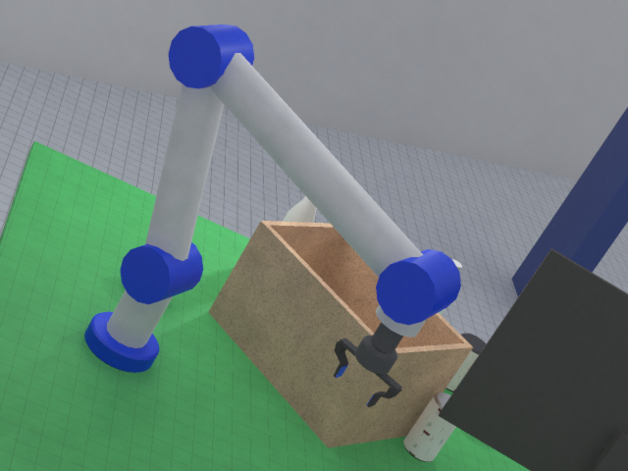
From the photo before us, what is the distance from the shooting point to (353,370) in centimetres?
248.9

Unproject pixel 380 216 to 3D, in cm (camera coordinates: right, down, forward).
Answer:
(10.1, -2.9, 217.1)

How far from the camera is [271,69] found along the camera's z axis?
18.842 ft

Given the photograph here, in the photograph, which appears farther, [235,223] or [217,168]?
[217,168]

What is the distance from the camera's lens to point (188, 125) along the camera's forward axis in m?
2.270

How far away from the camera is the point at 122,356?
93.72 inches

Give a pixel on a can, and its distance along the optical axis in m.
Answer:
[429, 431], 2.620 m

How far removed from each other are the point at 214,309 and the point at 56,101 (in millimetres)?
2444

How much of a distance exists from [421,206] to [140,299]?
3656 millimetres

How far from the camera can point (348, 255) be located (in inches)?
110.88

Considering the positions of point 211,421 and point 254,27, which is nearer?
point 211,421

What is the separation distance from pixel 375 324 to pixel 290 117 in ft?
2.231

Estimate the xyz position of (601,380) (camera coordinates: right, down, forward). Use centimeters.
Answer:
(50.2, 25.3, 247.9)

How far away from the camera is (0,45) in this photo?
4.971 m

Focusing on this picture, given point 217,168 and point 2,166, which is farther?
point 217,168

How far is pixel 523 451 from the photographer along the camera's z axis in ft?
8.379

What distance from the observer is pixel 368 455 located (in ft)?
8.436

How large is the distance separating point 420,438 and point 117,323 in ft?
2.044
